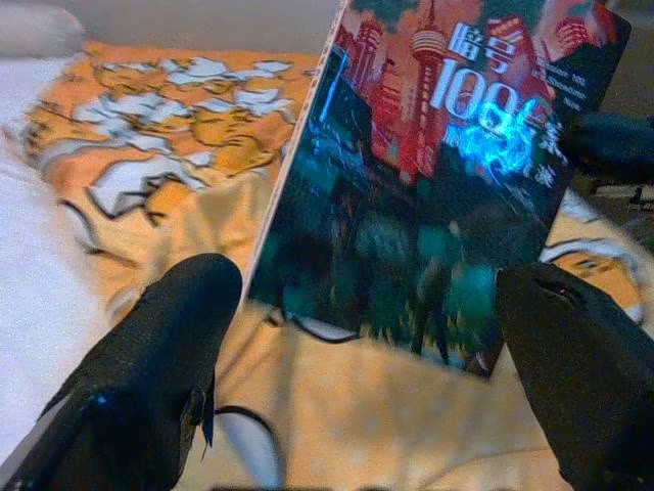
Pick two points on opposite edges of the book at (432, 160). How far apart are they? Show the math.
Actual size ≈ 14.3 cm
Opposite edges: (304, 108), (556, 211)
Size in pixels = √((556 - 304)² + (211 - 108)²) = 272 px
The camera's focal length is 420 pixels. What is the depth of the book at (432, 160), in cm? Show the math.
Depth = focal length · actual size / size in pixels = 420 · 14.3 / 272 = 22.1 cm
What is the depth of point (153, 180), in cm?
46.7
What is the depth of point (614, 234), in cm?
59.4
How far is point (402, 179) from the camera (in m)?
0.217
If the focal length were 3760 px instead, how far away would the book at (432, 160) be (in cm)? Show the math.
Depth = focal length · actual size / size in pixels = 3760 · 14.3 / 272 = 197.7 cm
